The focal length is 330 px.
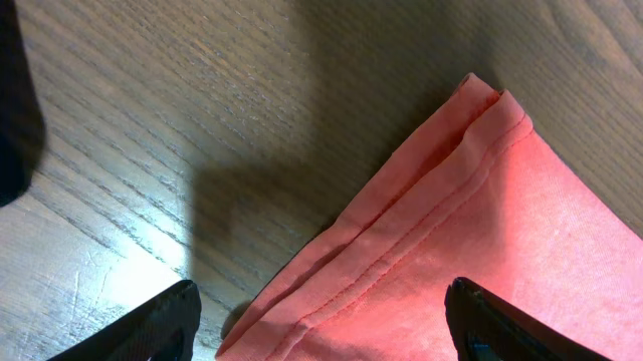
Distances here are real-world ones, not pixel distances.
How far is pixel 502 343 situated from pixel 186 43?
131 millimetres

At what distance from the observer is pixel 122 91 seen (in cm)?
11.4

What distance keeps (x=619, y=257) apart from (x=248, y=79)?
200 mm

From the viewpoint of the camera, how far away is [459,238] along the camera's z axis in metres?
0.146

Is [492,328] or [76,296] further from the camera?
[76,296]

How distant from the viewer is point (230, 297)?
12.8 cm

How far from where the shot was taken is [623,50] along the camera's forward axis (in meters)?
0.156

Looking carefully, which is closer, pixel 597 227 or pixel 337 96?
pixel 337 96

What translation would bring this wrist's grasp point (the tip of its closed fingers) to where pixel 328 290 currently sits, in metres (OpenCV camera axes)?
(0.003, 0.012, 0.040)

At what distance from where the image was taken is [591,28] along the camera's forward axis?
0.496 feet

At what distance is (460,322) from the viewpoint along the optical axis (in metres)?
0.087

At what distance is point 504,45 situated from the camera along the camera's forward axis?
143 mm

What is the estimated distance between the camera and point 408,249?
14.1cm

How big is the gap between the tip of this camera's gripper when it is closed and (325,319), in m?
0.047

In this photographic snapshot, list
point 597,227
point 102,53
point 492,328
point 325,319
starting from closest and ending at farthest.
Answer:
point 492,328 → point 102,53 → point 325,319 → point 597,227

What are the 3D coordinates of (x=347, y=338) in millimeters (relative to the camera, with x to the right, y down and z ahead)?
(10, 67, 139)

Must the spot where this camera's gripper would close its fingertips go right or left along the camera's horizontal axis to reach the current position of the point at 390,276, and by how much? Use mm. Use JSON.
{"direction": "right", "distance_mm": 29}

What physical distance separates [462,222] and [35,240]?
16.6 cm

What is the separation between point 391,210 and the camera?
0.137 m

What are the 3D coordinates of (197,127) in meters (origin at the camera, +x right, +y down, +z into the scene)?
(-0.047, -0.020, 0.121)

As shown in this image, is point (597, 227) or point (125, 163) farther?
point (597, 227)

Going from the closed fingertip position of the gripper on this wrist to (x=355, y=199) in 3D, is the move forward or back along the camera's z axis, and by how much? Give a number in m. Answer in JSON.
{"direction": "forward", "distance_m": 0.039}

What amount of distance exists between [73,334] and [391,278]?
12.3cm

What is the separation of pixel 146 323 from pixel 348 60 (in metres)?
0.110

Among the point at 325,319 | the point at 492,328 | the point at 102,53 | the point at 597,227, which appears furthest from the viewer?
the point at 597,227

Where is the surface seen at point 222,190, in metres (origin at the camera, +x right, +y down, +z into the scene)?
(-0.039, 0.004, 0.124)

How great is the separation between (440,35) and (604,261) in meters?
0.140
